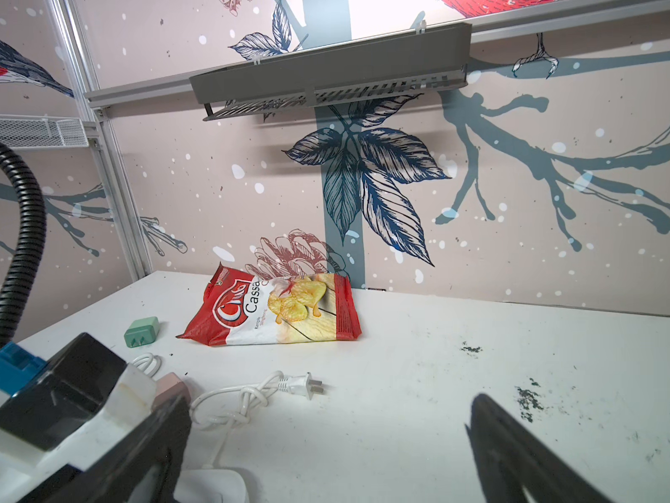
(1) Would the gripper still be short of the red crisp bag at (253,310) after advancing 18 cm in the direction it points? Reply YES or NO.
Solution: YES
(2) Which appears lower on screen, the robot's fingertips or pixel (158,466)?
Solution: pixel (158,466)
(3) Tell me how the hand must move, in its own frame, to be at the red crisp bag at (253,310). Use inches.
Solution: left by 5 in, down by 9 in and forward by 13 in
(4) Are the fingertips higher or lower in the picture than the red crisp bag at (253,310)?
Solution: lower
